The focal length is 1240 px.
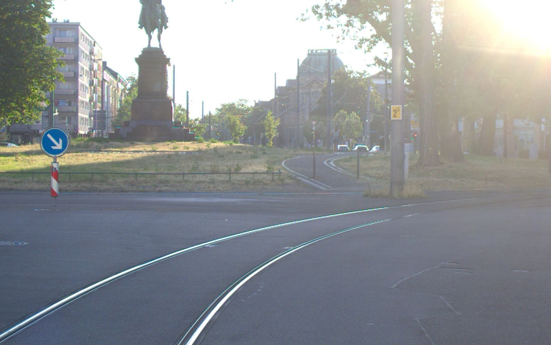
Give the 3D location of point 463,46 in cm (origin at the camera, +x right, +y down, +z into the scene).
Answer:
(812, -541, 5325)

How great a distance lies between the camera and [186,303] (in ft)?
39.2

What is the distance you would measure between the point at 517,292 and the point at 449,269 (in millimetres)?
2149

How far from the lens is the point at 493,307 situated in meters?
11.9

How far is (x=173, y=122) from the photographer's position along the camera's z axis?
78.0 m

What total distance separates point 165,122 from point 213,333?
6770 centimetres

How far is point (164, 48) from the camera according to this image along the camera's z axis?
258ft

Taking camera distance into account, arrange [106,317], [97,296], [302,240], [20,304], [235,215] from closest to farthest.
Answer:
[106,317], [20,304], [97,296], [302,240], [235,215]

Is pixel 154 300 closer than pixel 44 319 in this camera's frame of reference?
No

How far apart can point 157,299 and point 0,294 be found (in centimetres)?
156

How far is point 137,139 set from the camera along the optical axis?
76290mm

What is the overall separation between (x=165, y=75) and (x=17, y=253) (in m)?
62.9

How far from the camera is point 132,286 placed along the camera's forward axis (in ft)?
43.1

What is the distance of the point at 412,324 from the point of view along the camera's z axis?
10614 millimetres

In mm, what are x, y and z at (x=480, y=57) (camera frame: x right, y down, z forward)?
(9049, -5027, 54592)

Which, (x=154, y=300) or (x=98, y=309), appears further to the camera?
(x=154, y=300)

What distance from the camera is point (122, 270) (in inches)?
581

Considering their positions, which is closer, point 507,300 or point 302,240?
point 507,300

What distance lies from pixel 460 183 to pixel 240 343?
33.1 metres

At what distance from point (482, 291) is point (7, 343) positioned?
5662 mm

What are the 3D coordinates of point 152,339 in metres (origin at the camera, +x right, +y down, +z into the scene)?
(-0.96, 1.30, 9.69)

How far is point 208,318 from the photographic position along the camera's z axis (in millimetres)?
10911

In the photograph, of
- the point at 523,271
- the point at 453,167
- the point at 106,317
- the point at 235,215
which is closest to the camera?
the point at 106,317
